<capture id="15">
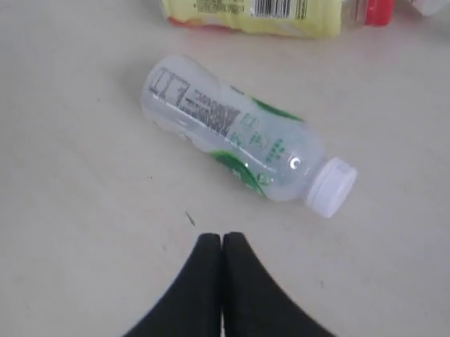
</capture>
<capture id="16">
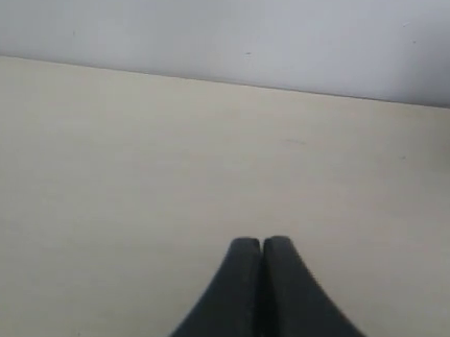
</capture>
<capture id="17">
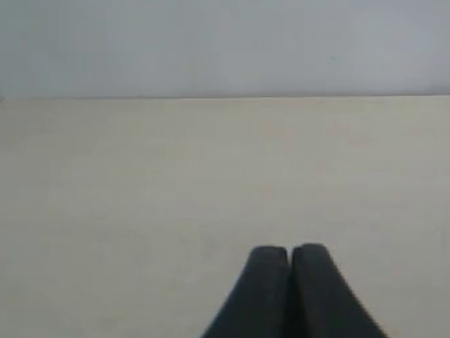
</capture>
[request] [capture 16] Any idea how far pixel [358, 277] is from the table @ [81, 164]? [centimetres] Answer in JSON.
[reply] {"estimate_cm": 28.9}
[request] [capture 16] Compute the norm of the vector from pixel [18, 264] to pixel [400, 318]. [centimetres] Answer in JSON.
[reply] {"estimate_cm": 28.4}
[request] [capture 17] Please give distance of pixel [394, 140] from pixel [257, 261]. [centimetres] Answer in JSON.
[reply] {"estimate_cm": 53.1}
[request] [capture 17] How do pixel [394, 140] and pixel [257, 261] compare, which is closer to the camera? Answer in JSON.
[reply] {"estimate": "pixel [257, 261]"}
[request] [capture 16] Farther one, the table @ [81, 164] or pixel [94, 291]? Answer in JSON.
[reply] {"estimate": "table @ [81, 164]"}
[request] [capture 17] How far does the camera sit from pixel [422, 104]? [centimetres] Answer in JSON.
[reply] {"estimate_cm": 66.0}
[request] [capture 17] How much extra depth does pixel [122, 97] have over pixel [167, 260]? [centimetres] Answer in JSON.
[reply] {"estimate_cm": 36.0}
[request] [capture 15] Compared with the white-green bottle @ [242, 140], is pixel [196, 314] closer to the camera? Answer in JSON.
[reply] {"estimate": true}
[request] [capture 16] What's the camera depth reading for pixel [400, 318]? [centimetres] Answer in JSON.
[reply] {"estimate_cm": 36.9}
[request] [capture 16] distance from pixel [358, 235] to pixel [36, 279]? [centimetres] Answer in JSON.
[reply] {"estimate_cm": 25.8}
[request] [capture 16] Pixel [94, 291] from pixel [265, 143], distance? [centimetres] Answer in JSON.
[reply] {"estimate_cm": 25.7}
